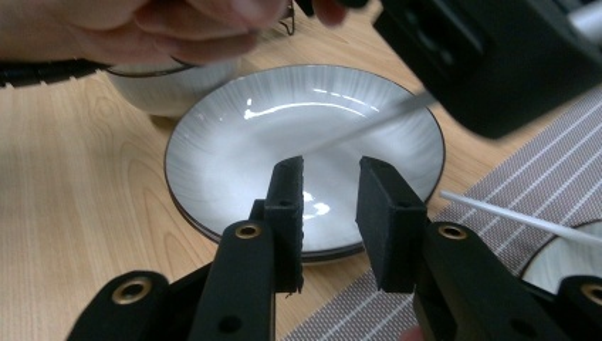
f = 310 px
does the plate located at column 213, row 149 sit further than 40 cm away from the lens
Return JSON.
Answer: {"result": false}
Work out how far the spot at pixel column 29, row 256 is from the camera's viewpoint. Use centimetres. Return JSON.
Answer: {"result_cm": 19.6}
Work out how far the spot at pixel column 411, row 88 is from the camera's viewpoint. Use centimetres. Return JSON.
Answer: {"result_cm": 30.4}
